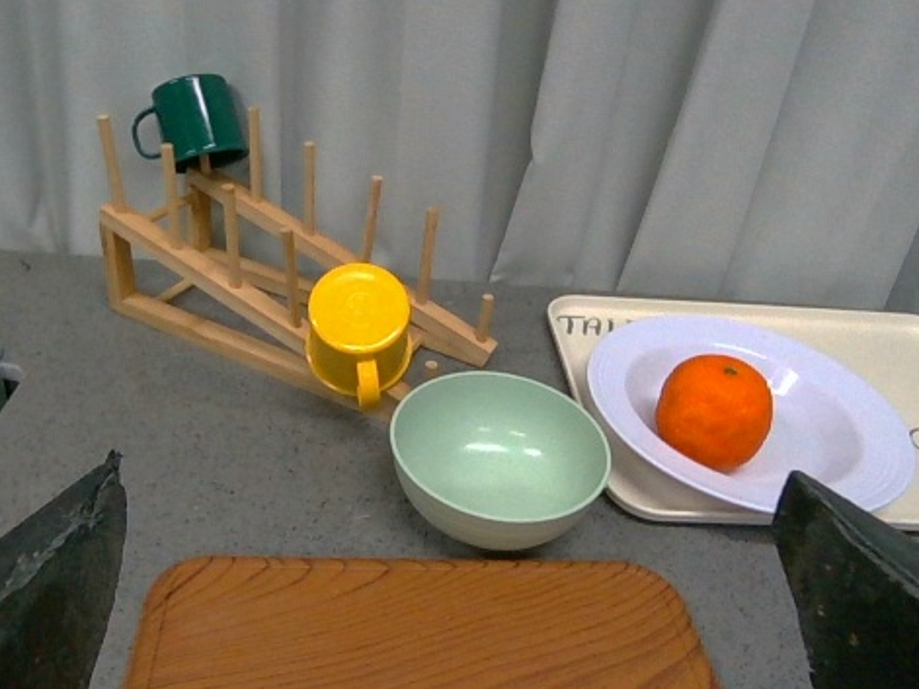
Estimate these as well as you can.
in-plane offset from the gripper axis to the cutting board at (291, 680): left by 0.050 m and down by 0.271 m
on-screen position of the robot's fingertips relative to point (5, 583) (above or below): above
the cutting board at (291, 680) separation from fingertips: 0.327 m
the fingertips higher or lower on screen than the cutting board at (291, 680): higher
